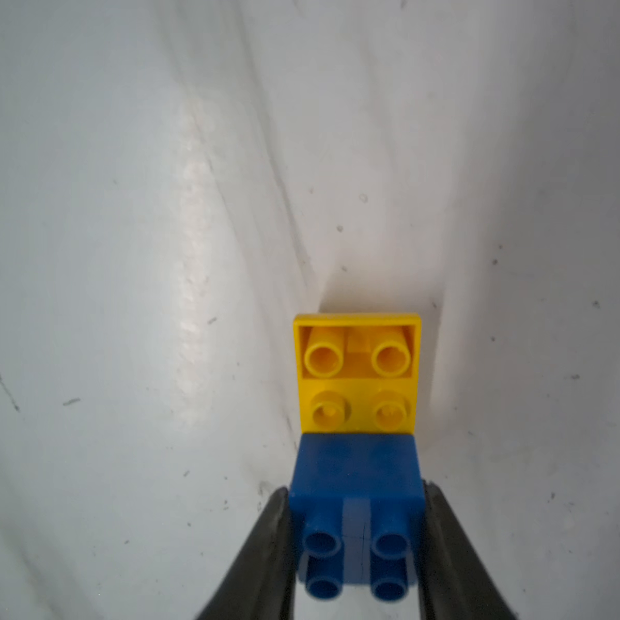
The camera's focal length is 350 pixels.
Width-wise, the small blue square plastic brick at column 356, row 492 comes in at 3 cm.
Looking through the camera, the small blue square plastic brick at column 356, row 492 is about 8 cm away.
